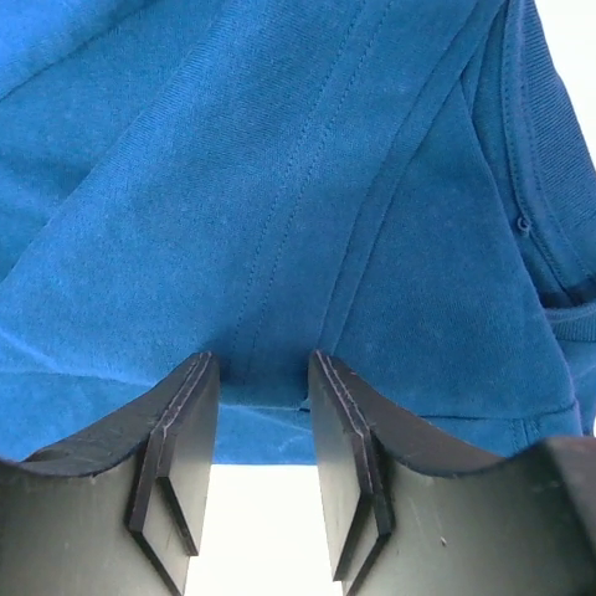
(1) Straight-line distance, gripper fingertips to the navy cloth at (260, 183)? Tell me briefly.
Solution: Straight-line range from the fingertips to the navy cloth at (260, 183): 2.0 inches.
